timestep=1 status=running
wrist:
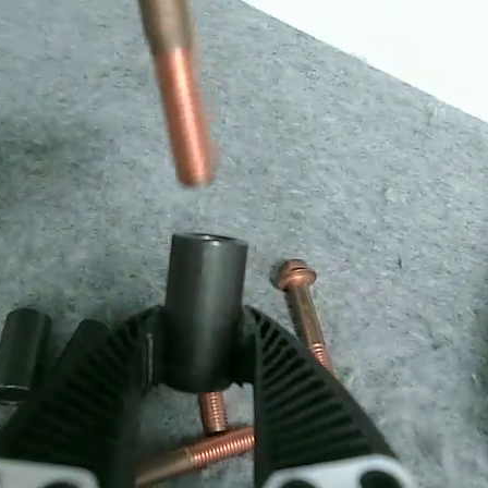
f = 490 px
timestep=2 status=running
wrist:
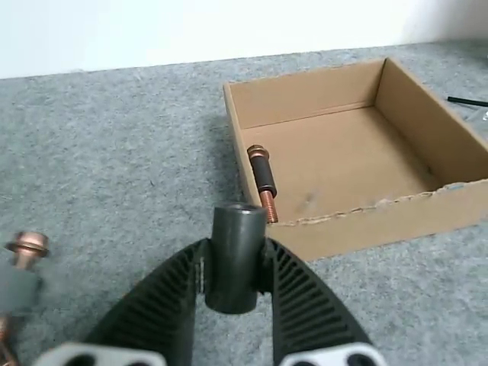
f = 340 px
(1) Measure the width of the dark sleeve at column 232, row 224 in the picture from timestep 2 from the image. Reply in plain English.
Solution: About 16 millimeters.
